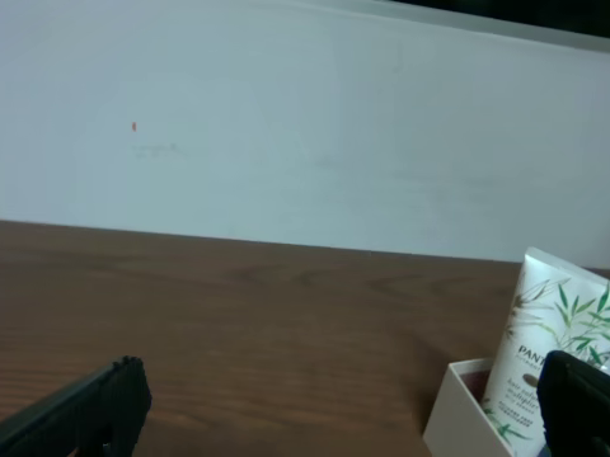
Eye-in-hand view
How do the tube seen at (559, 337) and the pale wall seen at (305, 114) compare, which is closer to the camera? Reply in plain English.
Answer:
From the camera's viewpoint, the closer of the tube seen at (559, 337) and the pale wall seen at (305, 114) is the tube.
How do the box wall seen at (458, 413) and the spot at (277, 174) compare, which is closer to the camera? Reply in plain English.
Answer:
From the camera's viewpoint, the closer of the box wall seen at (458, 413) and the spot at (277, 174) is the box wall seen at (458, 413).
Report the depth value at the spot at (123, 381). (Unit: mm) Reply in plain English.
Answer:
The z-distance from the camera to the spot at (123, 381) is 88 mm.
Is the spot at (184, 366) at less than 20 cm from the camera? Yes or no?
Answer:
No.
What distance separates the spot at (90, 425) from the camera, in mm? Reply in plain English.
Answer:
The distance between the lens and the spot at (90, 425) is 78 mm.
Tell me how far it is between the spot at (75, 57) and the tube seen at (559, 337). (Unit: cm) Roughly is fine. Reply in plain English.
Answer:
The spot at (75, 57) and the tube seen at (559, 337) are 64 cm apart.
